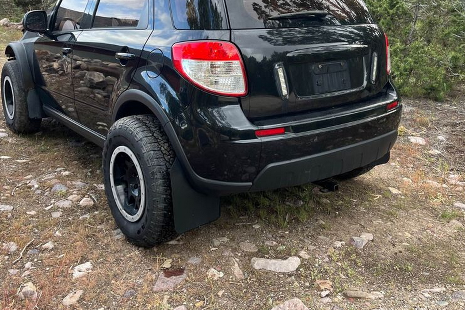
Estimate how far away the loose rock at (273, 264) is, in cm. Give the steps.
Edges: (251, 265), (300, 263)
Physical size: about 28.9 cm
Size in pixels = sqrt((300 - 251)^2 + (265 - 263)^2) = 49 px
Focal length: about 430 px
Distance from the camera = focal length * physical size / size in pixels = 430 * 28.9 / 49 = 253.6 cm
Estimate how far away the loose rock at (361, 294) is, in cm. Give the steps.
Edges: (343, 293), (383, 296)
Physical size: about 21.3 cm
Size in pixels = sqrt((383 - 343)^2 + (296 - 293)^2) = 40 px
Distance from the camera = focal length * physical size / size in pixels = 430 * 21.3 / 40 = 229.0 cm
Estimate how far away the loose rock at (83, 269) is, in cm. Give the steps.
Edges: (72, 274), (92, 265)
Physical size: about 13.1 cm
Size in pixels = sqrt((92 - 72)^2 + (274 - 265)^2) = 22 px
Distance from the camera = focal length * physical size / size in pixels = 430 * 13.1 / 22 = 256.0 cm
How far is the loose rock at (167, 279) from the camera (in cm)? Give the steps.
Edges: (154, 282), (186, 277)
Physical size: about 17.8 cm
Size in pixels = sqrt((186 - 154)^2 + (282 - 277)^2) = 32 px
Distance from the camera = focal length * physical size / size in pixels = 430 * 17.8 / 32 = 239.2 cm
